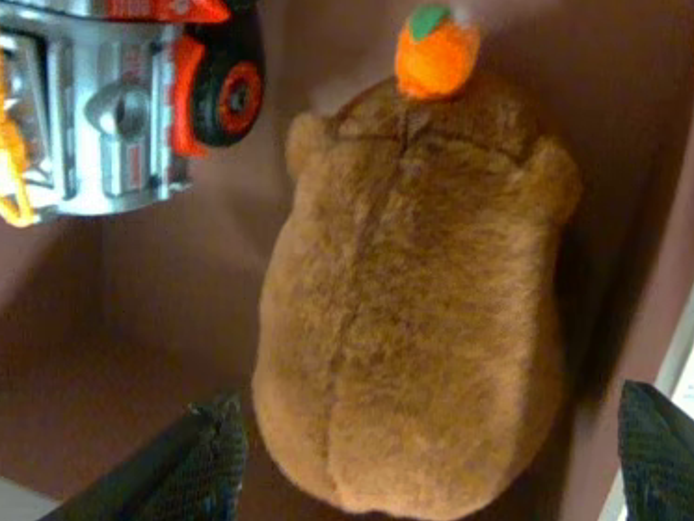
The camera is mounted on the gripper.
how far do the fingers have to go forward to get to the brown plush near (410,374)
In mm, please.
Approximately 32 mm.
Relative to the gripper, how far over to the left or right is the brown plush near (410,374) (mm)?
1 mm to the left.
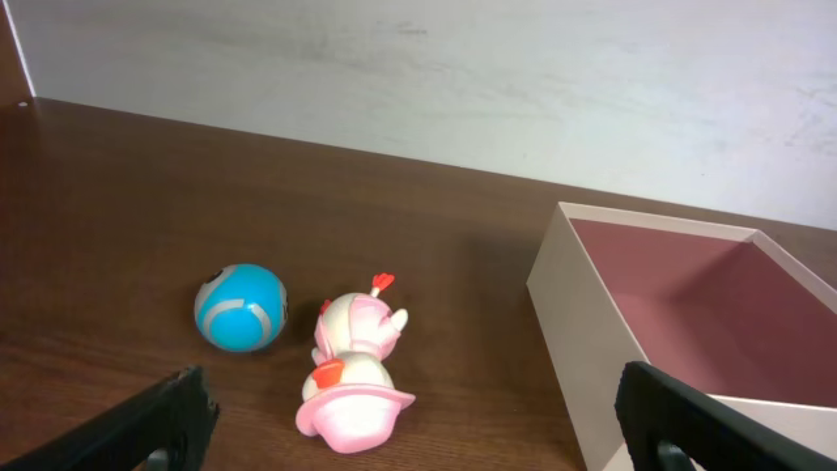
how far do the fingers have to go forward to get to the blue ball toy near (242,298)
In mm, please.
Approximately 150 mm.
Relative to the gripper, how far over to the left or right is the pink-and-white toy near (353,404) (mm)?
35 mm to the left.
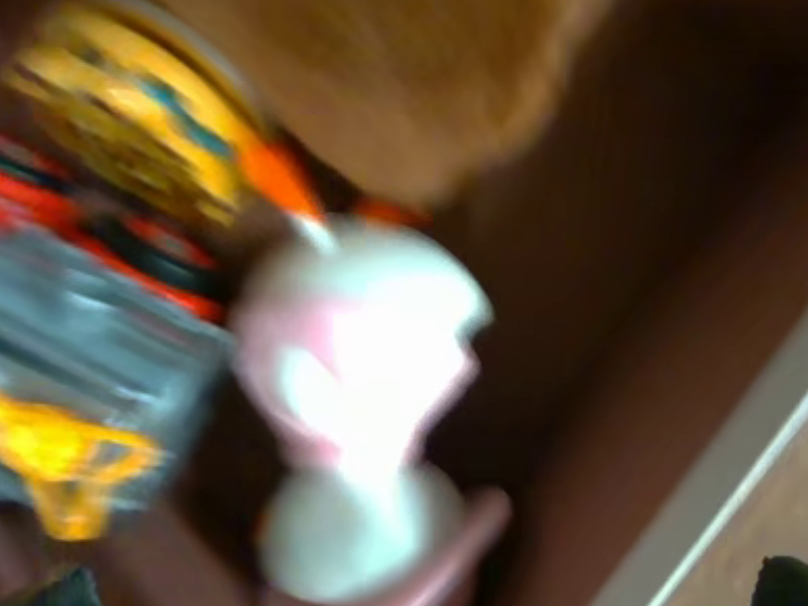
how far do the fingers have to go forward to get to the pink-and-white toy near (361,313)
In mm, please.
Approximately 70 mm.
Relative to the gripper, how far over to the left or right is the pink-and-white toy near (361,313) (mm)?
16 mm to the left.
